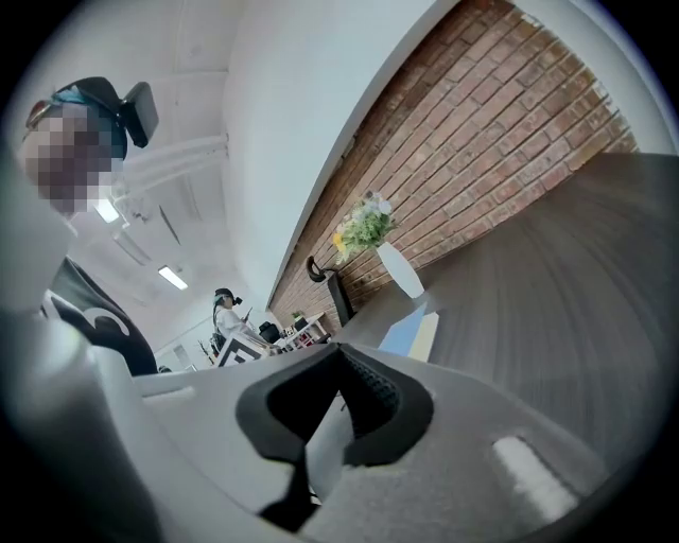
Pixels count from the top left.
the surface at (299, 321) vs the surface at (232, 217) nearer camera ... surface at (299, 321)
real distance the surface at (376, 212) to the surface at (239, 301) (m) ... 1.5
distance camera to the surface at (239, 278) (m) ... 3.9
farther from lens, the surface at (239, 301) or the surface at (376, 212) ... surface at (239, 301)
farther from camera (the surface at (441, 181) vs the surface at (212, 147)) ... surface at (212, 147)
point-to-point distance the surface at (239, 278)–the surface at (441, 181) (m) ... 4.6
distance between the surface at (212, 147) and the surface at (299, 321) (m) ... 2.0
